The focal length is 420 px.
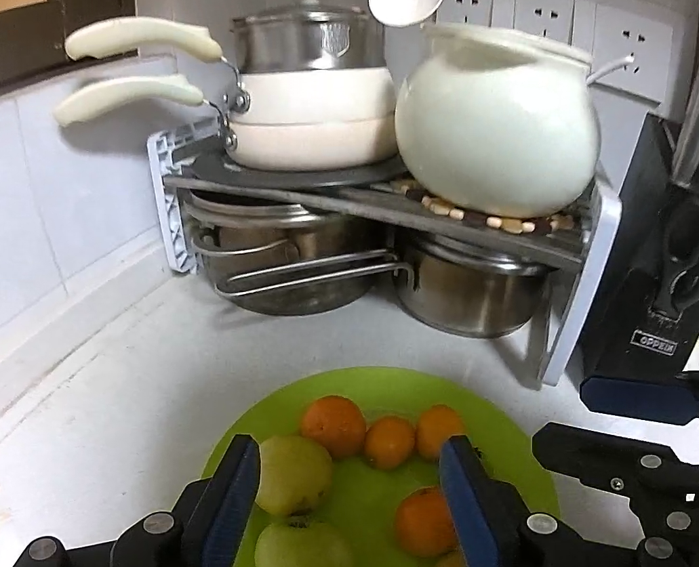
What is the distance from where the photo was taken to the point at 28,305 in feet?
0.979

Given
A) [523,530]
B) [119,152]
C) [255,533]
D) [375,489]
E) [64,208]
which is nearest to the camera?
[523,530]

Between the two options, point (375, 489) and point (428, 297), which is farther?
point (428, 297)

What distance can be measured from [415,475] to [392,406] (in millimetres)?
57

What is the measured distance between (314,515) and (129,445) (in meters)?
0.148

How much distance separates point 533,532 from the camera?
6.7 centimetres

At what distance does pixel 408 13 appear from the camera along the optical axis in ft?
0.944

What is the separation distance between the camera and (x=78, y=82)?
11.23 inches

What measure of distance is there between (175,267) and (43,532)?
30.3 centimetres

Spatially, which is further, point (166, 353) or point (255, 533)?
point (166, 353)

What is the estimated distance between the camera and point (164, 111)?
384 mm

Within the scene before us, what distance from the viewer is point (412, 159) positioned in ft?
0.922

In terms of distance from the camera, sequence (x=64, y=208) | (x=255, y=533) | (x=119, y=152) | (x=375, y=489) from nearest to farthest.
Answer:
(x=255, y=533) < (x=375, y=489) < (x=64, y=208) < (x=119, y=152)

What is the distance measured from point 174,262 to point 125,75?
209 mm

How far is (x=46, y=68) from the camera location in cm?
29.5

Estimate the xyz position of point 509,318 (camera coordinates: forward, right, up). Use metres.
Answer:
(0.359, 0.145, -0.029)

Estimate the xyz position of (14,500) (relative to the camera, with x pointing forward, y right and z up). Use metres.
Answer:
(0.199, -0.248, -0.148)

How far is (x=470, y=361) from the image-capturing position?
0.344m

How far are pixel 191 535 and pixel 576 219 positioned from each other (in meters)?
0.325

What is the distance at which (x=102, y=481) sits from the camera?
0.228 meters

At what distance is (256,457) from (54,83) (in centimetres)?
35.7

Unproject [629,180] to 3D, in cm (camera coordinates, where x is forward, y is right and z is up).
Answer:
(28.8, 23.4, 9.5)
